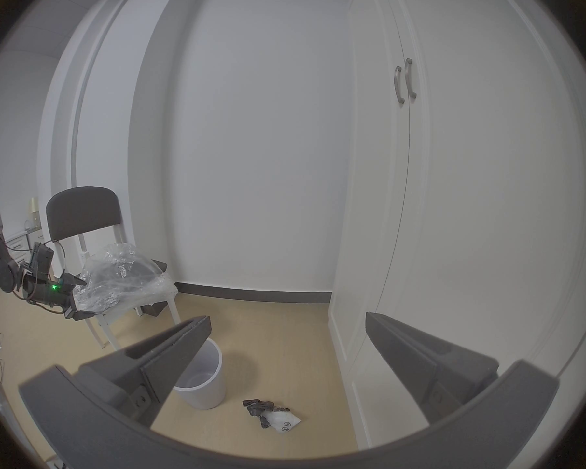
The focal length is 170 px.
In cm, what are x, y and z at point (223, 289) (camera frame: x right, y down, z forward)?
(-47.5, 38.0, 106.7)

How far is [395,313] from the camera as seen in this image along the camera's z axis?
34.0 centimetres

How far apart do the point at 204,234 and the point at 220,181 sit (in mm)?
335

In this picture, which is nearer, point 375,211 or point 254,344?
point 375,211

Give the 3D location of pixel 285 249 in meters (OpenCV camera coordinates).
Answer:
(-0.045, 0.089, 1.006)

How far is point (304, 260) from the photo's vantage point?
1.03m

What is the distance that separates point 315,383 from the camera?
58.0 centimetres

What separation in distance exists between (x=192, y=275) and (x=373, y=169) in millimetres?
1201

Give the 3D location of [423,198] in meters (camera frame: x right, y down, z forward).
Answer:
(0.258, -0.070, 0.281)

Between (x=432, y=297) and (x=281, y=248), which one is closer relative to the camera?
(x=432, y=297)

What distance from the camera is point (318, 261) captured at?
1037 millimetres

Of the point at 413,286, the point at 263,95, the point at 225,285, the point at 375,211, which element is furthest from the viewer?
the point at 225,285

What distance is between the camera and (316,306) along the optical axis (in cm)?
110.3

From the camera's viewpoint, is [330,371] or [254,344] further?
[254,344]

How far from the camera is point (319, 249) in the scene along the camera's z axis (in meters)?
1.02

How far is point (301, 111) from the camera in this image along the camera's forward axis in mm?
781

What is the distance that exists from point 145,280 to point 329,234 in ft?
3.05

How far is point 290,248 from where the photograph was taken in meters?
1.01

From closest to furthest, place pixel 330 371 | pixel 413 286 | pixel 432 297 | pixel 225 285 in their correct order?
pixel 432 297 < pixel 413 286 < pixel 330 371 < pixel 225 285

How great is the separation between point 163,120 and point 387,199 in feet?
4.09

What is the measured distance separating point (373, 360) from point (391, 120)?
65.8 cm

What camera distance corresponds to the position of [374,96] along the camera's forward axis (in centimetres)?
41.3

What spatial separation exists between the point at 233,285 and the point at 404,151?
1.13m
